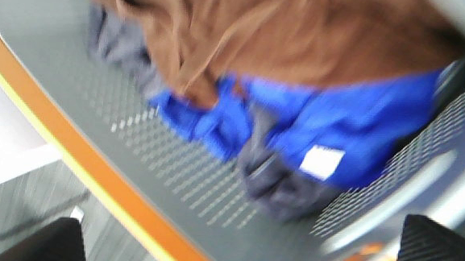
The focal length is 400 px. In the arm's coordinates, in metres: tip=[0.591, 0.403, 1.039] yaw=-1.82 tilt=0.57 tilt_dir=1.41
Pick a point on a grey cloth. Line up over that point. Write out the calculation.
Grey cloth: pixel (276, 186)
Going straight down, the gripper lands at: (403, 82)
Offset right in the picture ≈ -0.096 m
Offset up in the picture ≈ -0.120 m
Picture right, in the arm's axes = (cos(yaw), sin(yaw)) = (cos(-1.82), sin(-1.82)) = (-0.247, -0.969)
Picture up, in the arm's axes = (-sin(yaw), cos(yaw)) = (0.969, -0.247)
Move = offset right * picture right + offset up * picture up = -0.096 * (-0.247, -0.969) + (-0.120) * (0.969, -0.247) = (-0.093, 0.123) m
Goal = tip + move = (0.591, 0.403) + (-0.093, 0.123) = (0.498, 0.526) m
Length of the move = sqrt((-0.093)^2 + 0.123^2) = 0.154 m
Already lined up (within 0.02 m)? 0.154 >= 0.02, so no
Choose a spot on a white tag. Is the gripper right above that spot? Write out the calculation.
White tag: pixel (321, 162)
Going straight down, the gripper lands at: (403, 82)
Offset right in the picture ≈ -0.051 m
Offset up in the picture ≈ -0.078 m
Picture right, in the arm's axes = (cos(yaw), sin(yaw)) = (cos(-1.82), sin(-1.82)) = (-0.247, -0.969)
Picture up, in the arm's axes = (-sin(yaw), cos(yaw)) = (0.969, -0.247)
Move = offset right * picture right + offset up * picture up = -0.051 * (-0.247, -0.969) + (-0.078) * (0.969, -0.247) = (-0.063, 0.069) m
Goal = tip + move = (0.591, 0.403) + (-0.063, 0.069) = (0.528, 0.472) m
Length of the move = sqrt((-0.063)^2 + 0.069^2) = 0.093 m
Lined up (within 0.02 m)? 0.093 >= 0.02, so no
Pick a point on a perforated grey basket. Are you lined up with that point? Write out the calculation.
Perforated grey basket: pixel (147, 166)
Going straight down, the gripper lands at: (403, 82)
Offset right in the picture ≈ -0.187 m
Offset up in the picture ≈ -0.090 m
Picture right, in the arm's axes = (cos(yaw), sin(yaw)) = (cos(-1.82), sin(-1.82)) = (-0.247, -0.969)
Picture up, in the arm's axes = (-sin(yaw), cos(yaw)) = (0.969, -0.247)
Move = offset right * picture right + offset up * picture up = -0.187 * (-0.247, -0.969) + (-0.090) * (0.969, -0.247) = (-0.041, 0.203) m
Goal = tip + move = (0.591, 0.403) + (-0.041, 0.203) = (0.550, 0.606) m
Length of the move = sqrt((-0.041)^2 + 0.203^2) = 0.207 m
Lined up (within 0.02 m)? 0.207 >= 0.02, so no
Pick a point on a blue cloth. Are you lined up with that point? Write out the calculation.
Blue cloth: pixel (356, 126)
Going straight down, the gripper lands at: (403, 82)
Offset right in the picture ≈ -0.028 m
Offset up in the picture ≈ -0.040 m
Picture right, in the arm's axes = (cos(yaw), sin(yaw)) = (cos(-1.82), sin(-1.82)) = (-0.247, -0.969)
Picture up, in the arm's axes = (-sin(yaw), cos(yaw)) = (0.969, -0.247)
Move = offset right * picture right + offset up * picture up = -0.028 * (-0.247, -0.969) + (-0.040) * (0.969, -0.247) = (-0.032, 0.037) m
Goal = tip + move = (0.591, 0.403) + (-0.032, 0.037) = (0.559, 0.440) m
Length of the move = sqrt((-0.032)^2 + 0.037^2) = 0.049 m
Lined up (within 0.02 m)? 0.049 >= 0.02, so no
